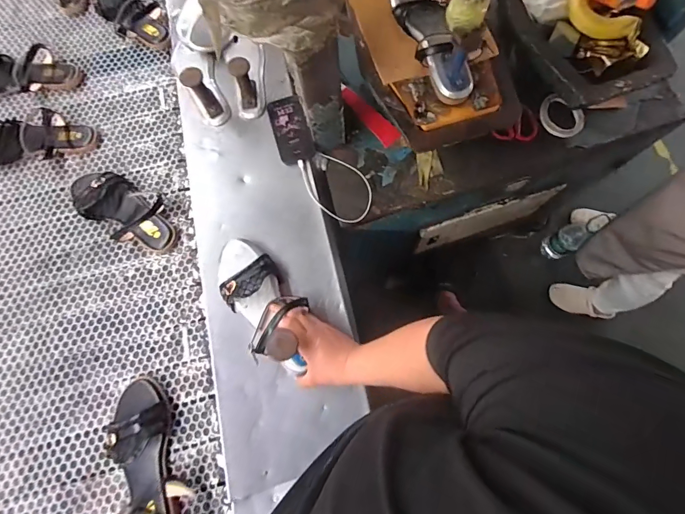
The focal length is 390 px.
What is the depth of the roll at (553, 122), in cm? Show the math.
Edge pixels: (540, 106), (582, 130)
True size: about 11.0 cm
Size in the image = sqrt((582 - 540)^2 + (130 - 106)^2) = 48 px
Distance = focal length * true size / size in the image = 390 * 11.0 / 48 = 89.4 cm
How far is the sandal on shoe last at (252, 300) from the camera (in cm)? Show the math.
Edge pixels: (233, 239), (302, 374)
True size: about 26.0 cm
Size in the image = sqrt((302 - 233)^2 + (374 - 239)^2) = 152 px
Distance = focal length * true size / size in the image = 390 * 26.0 / 152 = 66.7 cm
